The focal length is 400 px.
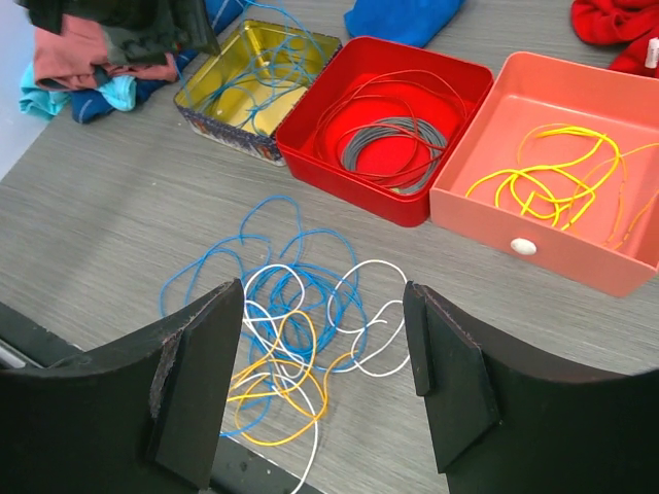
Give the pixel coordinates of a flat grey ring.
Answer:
(396, 144)

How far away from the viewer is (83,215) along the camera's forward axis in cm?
53.6

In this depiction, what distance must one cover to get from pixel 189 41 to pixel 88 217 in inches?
10.81

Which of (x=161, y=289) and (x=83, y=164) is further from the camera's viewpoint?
(x=83, y=164)

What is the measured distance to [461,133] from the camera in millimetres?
395

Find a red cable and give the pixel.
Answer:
(370, 97)

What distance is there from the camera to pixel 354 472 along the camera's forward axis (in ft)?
1.104

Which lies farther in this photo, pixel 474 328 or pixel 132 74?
pixel 132 74

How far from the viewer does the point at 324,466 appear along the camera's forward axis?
13.54 inches

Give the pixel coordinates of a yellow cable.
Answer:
(546, 180)

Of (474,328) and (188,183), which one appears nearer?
(474,328)

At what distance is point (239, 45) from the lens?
0.564 metres

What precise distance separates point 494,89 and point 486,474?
0.418 meters

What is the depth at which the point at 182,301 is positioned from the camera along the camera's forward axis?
0.446 meters

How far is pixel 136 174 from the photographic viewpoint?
21.58 inches

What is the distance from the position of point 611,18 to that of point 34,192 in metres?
0.776

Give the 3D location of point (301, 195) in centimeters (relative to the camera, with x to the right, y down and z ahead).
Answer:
(-3.5, -6.0, 47.4)

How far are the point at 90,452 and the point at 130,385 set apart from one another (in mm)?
11

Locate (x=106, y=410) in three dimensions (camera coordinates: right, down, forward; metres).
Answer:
(-0.034, 0.025, 0.061)

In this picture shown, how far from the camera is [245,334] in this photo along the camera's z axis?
0.410m
